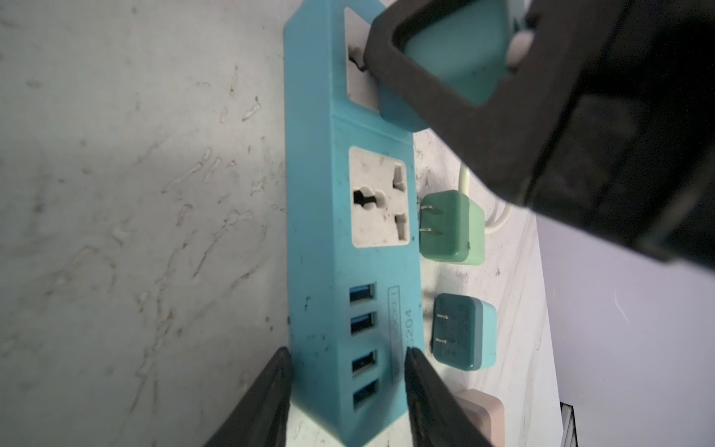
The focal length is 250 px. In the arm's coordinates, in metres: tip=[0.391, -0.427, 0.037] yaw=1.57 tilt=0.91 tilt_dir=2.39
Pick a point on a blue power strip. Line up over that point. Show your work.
Blue power strip: at (353, 289)
Going straight down, the gripper lands at: (349, 365)
Error right in the picture ≈ -0.006 m
Error up in the picture ≈ 0.027 m
Picture right, in the arm's axes = (cos(yaw), sin(yaw)) = (cos(1.57), sin(1.57)) = (0.001, 1.000)
Picture up, in the arm's axes = (-sin(yaw), cos(yaw)) = (-1.000, 0.001)
Move = error right · picture right + error up · picture up = -0.006 · (0.001, 1.000) + 0.027 · (-1.000, 0.001) = (-0.027, -0.006) m
Goal = tip + move = (0.391, -0.427) + (-0.027, -0.006) = (0.364, -0.433) m
Length of the move = √((-0.027)² + (-0.006)²) = 0.028 m
Lined up before moving (within 0.02 m)? 0.028 ≥ 0.02, so no
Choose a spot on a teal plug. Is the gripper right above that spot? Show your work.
Teal plug: at (465, 317)
Going straight down, the gripper lands at: (349, 365)
Error right in the picture ≈ 0.097 m
Error up in the picture ≈ 0.002 m
Picture right, in the arm's axes = (cos(yaw), sin(yaw)) = (cos(1.57), sin(1.57)) = (0.001, 1.000)
Picture up, in the arm's axes = (-sin(yaw), cos(yaw)) = (-1.000, 0.001)
Move = error right · picture right + error up · picture up = 0.097 · (0.001, 1.000) + 0.002 · (-1.000, 0.001) = (-0.002, 0.097) m
Goal = tip + move = (0.391, -0.427) + (-0.002, 0.097) = (0.389, -0.330) m
Length of the move = √((-0.002)² + 0.097²) = 0.097 m
Lined up (within 0.02 m)? 0.097 ≥ 0.02, so no
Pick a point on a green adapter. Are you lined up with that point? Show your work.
Green adapter: at (450, 216)
Going straight down, the gripper lands at: (349, 365)
Error right in the picture ≈ 0.082 m
Error up in the picture ≈ 0.061 m
Picture right, in the arm's axes = (cos(yaw), sin(yaw)) = (cos(1.57), sin(1.57)) = (0.001, 1.000)
Picture up, in the arm's axes = (-sin(yaw), cos(yaw)) = (-1.000, 0.001)
Move = error right · picture right + error up · picture up = 0.082 · (0.001, 1.000) + 0.061 · (-1.000, 0.001) = (-0.061, 0.082) m
Goal = tip + move = (0.391, -0.427) + (-0.061, 0.082) = (0.330, -0.345) m
Length of the move = √((-0.061)² + 0.082²) = 0.102 m
Lined up (within 0.02 m)? 0.102 ≥ 0.02, so no
